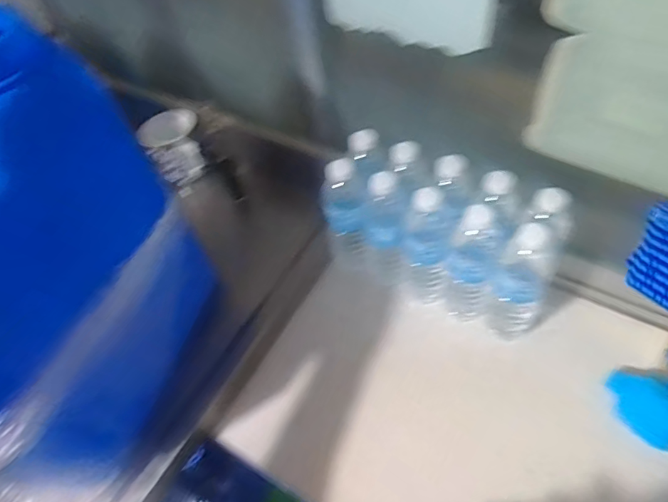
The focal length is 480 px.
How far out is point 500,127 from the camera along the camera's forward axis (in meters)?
0.605

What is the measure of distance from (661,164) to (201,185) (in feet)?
2.405

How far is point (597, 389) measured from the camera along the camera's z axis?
613 mm

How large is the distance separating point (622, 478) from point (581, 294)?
23.1cm

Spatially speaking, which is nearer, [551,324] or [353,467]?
[353,467]

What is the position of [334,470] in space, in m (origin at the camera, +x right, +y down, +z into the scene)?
(0.001, 0.273, 0.609)

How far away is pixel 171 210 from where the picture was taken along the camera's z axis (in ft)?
1.835

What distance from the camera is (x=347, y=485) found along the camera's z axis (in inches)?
23.51

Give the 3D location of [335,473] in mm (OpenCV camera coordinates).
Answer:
(3, 275, 607)

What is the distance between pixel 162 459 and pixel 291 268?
302 millimetres

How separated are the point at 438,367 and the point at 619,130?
36.9 centimetres

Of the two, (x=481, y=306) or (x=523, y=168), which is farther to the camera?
(x=481, y=306)

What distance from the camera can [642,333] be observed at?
0.636m

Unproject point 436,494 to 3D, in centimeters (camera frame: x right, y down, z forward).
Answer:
(12.4, 29.3, 58.7)

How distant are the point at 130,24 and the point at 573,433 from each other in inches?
46.15

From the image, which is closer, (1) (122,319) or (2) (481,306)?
(1) (122,319)

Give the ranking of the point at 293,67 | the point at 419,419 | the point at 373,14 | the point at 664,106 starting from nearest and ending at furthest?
the point at 664,106
the point at 373,14
the point at 419,419
the point at 293,67

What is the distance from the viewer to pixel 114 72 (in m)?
1.078

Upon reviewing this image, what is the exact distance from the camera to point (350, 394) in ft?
2.175

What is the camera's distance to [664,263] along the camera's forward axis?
1.433 feet

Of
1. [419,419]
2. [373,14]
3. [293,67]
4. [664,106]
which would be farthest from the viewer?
[293,67]

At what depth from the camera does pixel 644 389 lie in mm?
576

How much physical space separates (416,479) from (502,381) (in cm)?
16.9
